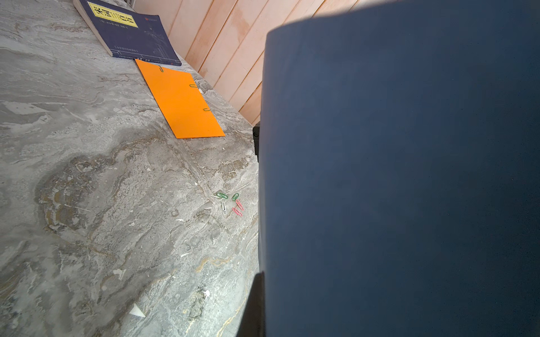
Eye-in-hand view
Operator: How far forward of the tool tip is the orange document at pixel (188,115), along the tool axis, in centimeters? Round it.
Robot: 40 cm
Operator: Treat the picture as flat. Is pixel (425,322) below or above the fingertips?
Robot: below
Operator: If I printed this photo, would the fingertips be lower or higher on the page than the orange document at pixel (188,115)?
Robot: lower
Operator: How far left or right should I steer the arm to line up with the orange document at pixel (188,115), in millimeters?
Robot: left 185 mm
